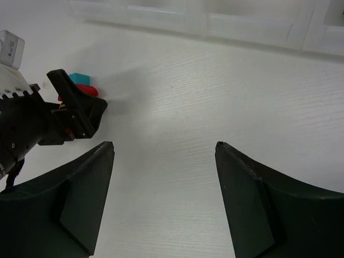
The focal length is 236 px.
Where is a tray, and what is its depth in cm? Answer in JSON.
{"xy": [249, 28], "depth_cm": 25.6}
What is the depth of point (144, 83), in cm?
36.2
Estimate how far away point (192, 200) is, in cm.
32.0
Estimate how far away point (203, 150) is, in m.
0.32
